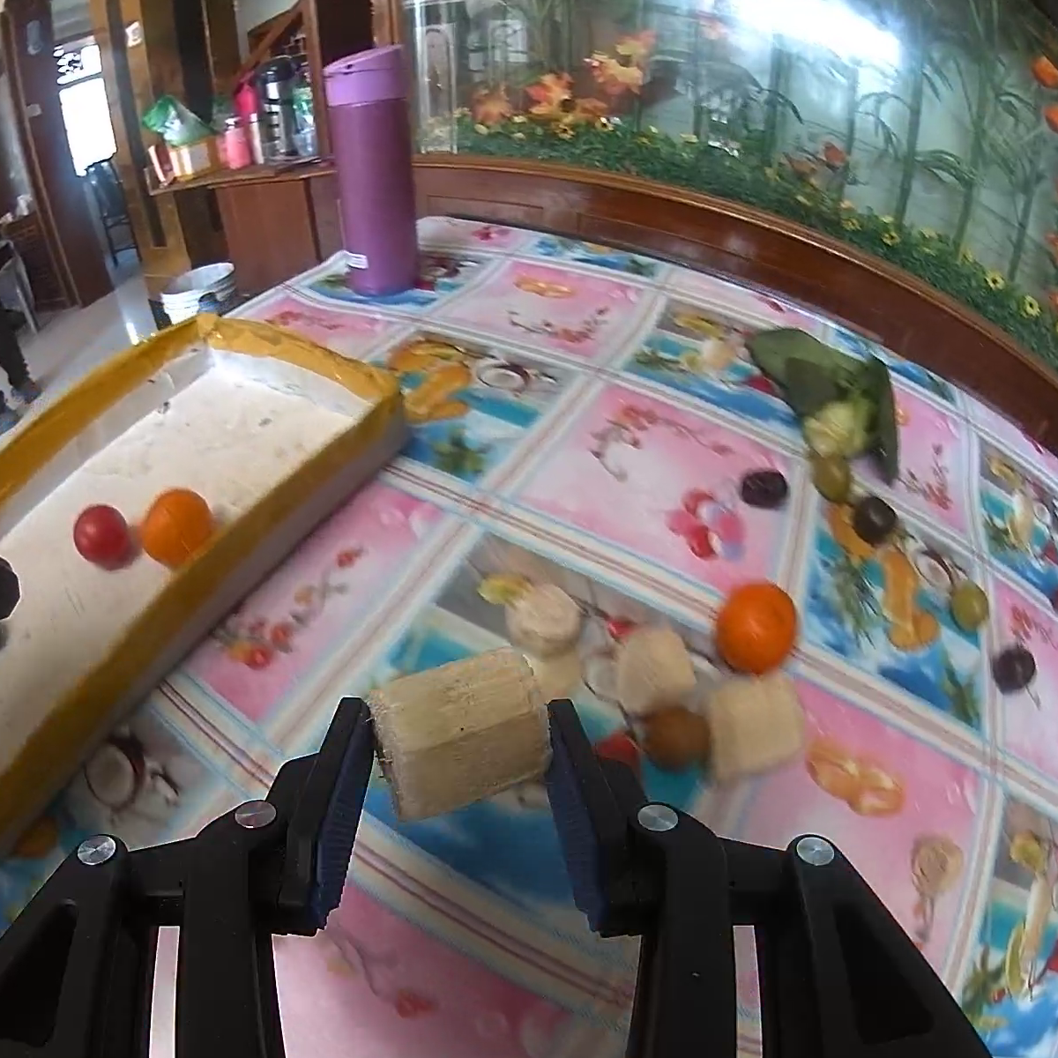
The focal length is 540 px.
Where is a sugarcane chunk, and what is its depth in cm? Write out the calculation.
Location: (458, 741)
Edge pixels: (381, 757), (545, 708)
Apparent size = sqrt((545 - 381)^2 + (757 - 708)^2) = 171 px
True size: about 3.4 cm
Depth = focal length * true size / apparent size = 540 * 3.4 / 171 = 10.7 cm
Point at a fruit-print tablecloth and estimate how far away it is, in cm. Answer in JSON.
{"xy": [630, 443], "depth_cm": 27.6}
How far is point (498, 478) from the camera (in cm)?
26.0
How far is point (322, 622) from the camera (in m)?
0.213
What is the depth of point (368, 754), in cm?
11.0
